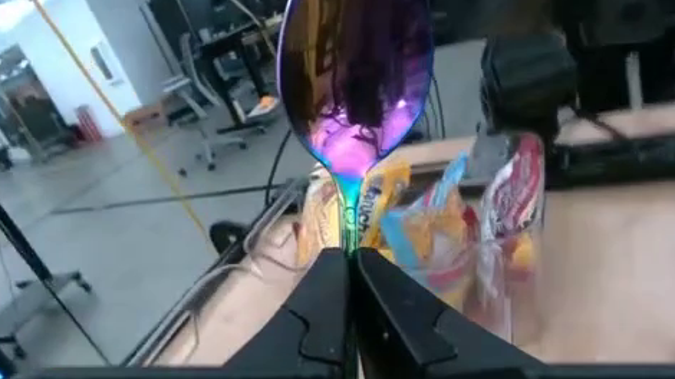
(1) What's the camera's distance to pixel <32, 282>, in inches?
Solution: Roughly 118.2 inches.
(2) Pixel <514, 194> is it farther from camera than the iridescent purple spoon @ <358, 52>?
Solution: Yes.
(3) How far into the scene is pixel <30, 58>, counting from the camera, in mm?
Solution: It's about 5292 millimeters away.
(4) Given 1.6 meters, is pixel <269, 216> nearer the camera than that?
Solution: Yes.
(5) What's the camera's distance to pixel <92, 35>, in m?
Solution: 5.314 meters or so.
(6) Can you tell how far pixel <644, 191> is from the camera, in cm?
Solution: Approximately 47.5 centimeters.
